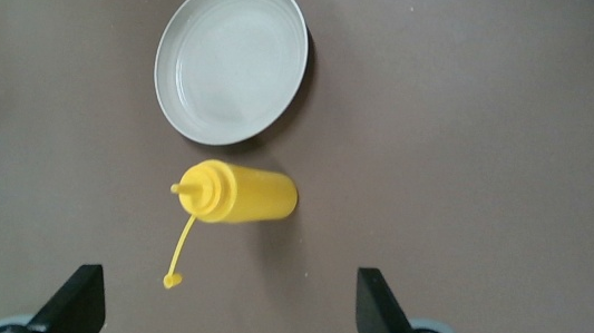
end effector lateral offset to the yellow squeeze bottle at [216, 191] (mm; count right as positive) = -21
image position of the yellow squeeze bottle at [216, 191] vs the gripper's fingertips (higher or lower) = higher
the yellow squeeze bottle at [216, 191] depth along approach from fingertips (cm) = 14.9
